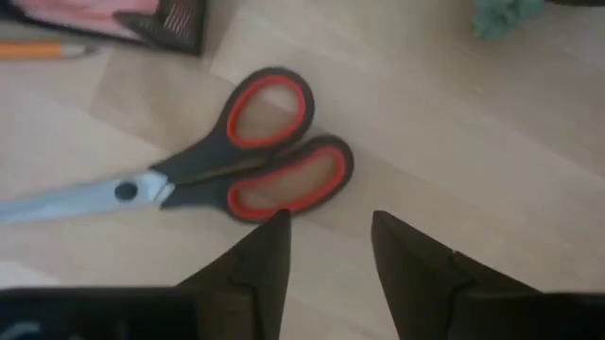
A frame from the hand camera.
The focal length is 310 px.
Input: What's the camera depth reading for the point at (282, 75)? (Unit: centimetres) Round it.
Output: Roughly 15 cm
Input: depth of the point at (347, 246)
(Unit: centimetres) Round it.
Output: Roughly 17 cm
Input: From this vantage point, how far off is the point at (488, 193)? (Unit: centimetres) Round it.
Output: Roughly 17 cm
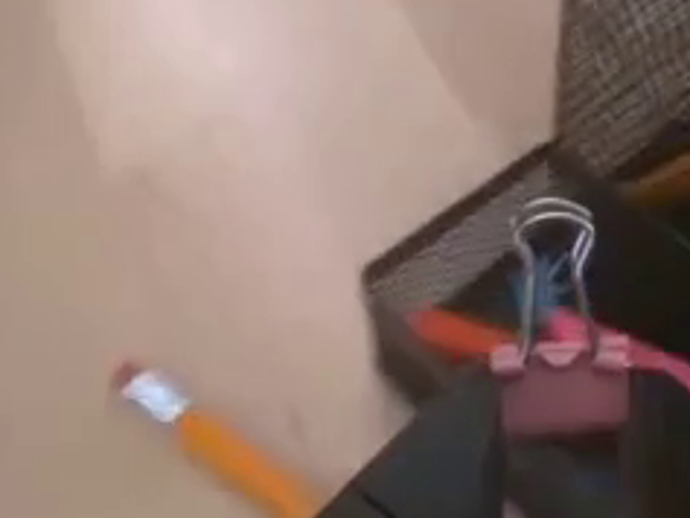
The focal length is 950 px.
Input: What's the camera depth reading for the point at (502, 91)? (Unit: centimetres) Round it.
Output: Roughly 26 cm
Input: depth of the point at (379, 365)
(Unit: centimetres) Round it.
Output: Roughly 21 cm
Input: From this vantage point, how far off is the point at (179, 33)? (Unit: centimetres) Round it.
Output: Roughly 29 cm
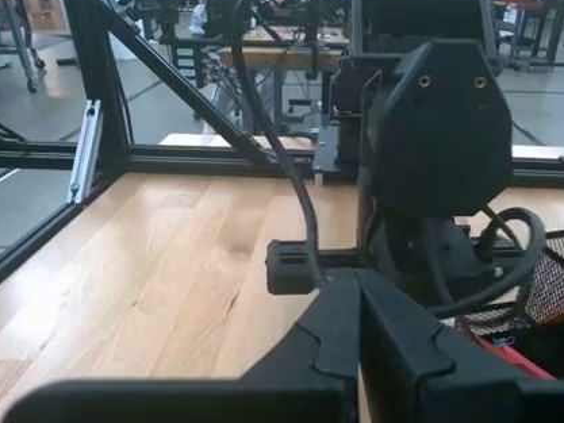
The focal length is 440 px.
Input: What's the camera depth reading for the point at (222, 346)? (Unit: centimetres) Round it.
Output: Roughly 35 cm
Input: depth of the point at (64, 158)
(Unit: centimetres) Round it.
Output: Roughly 69 cm
Input: From this vantage point, how far off is the point at (122, 204)? (Unit: centimetres) Round it.
Output: Roughly 59 cm
